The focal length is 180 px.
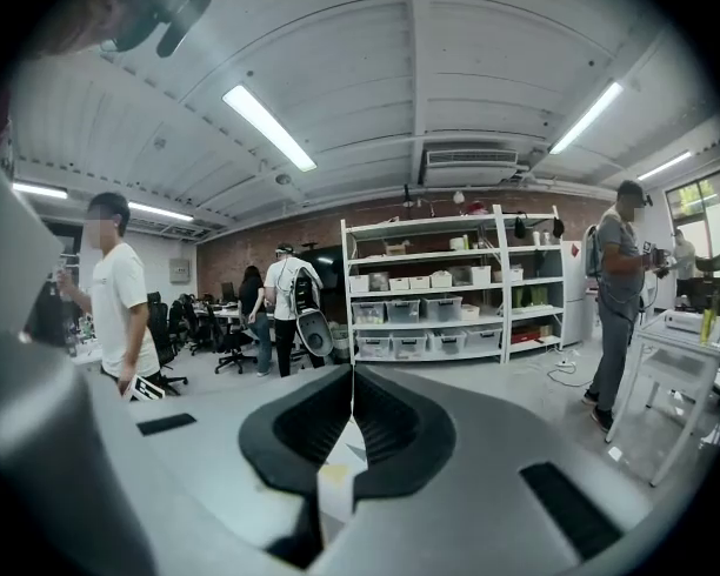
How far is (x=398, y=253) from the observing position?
85.54 inches

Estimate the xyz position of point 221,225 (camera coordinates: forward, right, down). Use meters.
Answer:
(3.309, -3.162, -1.417)

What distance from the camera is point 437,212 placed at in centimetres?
255.9

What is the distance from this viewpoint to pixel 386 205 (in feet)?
9.017

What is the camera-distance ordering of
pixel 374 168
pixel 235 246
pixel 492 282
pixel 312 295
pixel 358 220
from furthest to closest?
pixel 235 246, pixel 358 220, pixel 374 168, pixel 492 282, pixel 312 295

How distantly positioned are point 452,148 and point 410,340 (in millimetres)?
2436

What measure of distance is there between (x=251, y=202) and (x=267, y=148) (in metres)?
1.635

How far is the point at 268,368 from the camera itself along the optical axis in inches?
88.28

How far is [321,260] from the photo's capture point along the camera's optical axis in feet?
8.360

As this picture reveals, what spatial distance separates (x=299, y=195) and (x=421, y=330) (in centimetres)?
301.5

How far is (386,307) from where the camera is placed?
7.483 ft

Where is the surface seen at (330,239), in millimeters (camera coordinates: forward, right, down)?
(2982, -519, -845)

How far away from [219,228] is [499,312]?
19.183 ft

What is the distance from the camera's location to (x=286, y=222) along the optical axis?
317.6 cm

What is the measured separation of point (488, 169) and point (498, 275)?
1.453 meters

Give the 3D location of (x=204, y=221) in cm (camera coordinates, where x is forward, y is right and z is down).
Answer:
(330.9, -378.4, -158.3)

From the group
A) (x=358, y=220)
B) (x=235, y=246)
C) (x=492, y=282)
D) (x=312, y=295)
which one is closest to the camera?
(x=312, y=295)

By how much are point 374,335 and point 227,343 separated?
2017mm

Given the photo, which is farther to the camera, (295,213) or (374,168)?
(295,213)

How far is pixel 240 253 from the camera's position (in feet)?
11.411

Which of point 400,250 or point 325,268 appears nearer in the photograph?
point 400,250

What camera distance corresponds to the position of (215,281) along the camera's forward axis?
12.164 feet

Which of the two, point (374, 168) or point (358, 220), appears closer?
point (374, 168)
